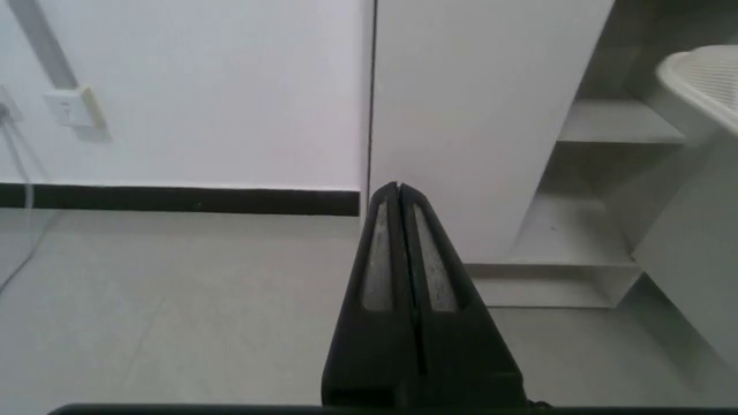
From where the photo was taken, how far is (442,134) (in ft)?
1.548

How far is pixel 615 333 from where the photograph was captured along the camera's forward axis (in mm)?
702

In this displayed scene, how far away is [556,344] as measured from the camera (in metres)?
0.682

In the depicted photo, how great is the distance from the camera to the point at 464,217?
1.849ft

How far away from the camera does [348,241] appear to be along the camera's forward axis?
0.815m

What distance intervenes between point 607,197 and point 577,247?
0.140 metres

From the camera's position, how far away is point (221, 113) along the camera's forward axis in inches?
28.44

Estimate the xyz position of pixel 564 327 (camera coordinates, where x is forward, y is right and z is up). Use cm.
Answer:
(70.4, 37.6, -22.2)

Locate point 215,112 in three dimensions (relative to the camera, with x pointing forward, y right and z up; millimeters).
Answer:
(721, -295, 193)

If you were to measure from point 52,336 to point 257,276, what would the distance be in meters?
0.359

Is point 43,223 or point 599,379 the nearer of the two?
point 599,379

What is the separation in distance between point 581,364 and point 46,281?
1020 mm

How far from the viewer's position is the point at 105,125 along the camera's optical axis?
0.731 meters

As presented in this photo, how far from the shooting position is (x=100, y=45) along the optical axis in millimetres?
645

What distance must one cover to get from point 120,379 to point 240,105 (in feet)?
1.690

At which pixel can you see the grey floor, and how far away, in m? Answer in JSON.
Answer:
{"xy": [173, 311], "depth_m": 0.684}
